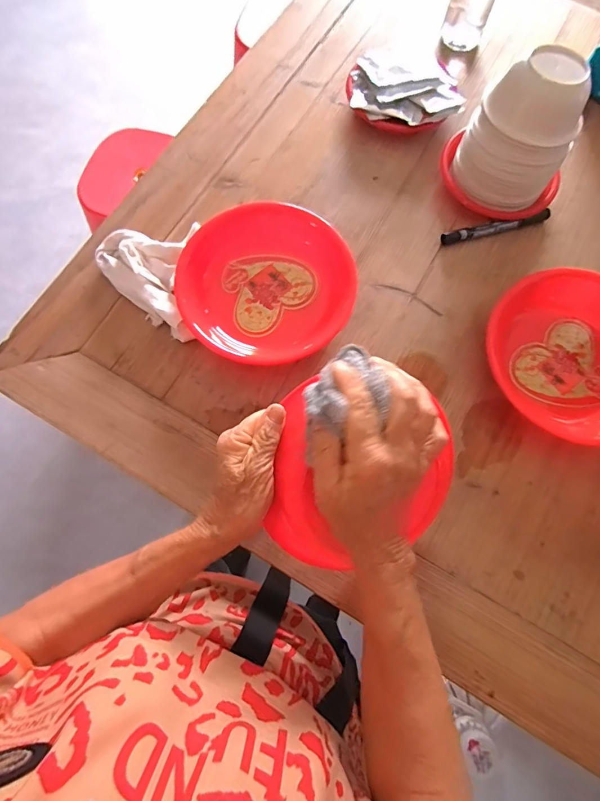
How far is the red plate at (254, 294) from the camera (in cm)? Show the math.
Edge pixels: (173, 284), (357, 284)
Physical size parallel to the image plane ≈ 20.6 cm
Size in pixels = 357 - 173 = 184 px
Focal length ≈ 410 px
Depth = focal length * physical size / size in pixels = 410 * 20.6 / 184 = 45.9 cm
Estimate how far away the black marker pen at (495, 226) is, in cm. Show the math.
Edge pixels: (440, 241), (550, 215)
Physical size parallel to the image plane ≈ 13.8 cm
Size in pixels = sqrt((550 - 440)^2 + (241 - 215)^2) = 113 px
Depth = focal length * physical size / size in pixels = 410 * 13.8 / 113 = 50.1 cm
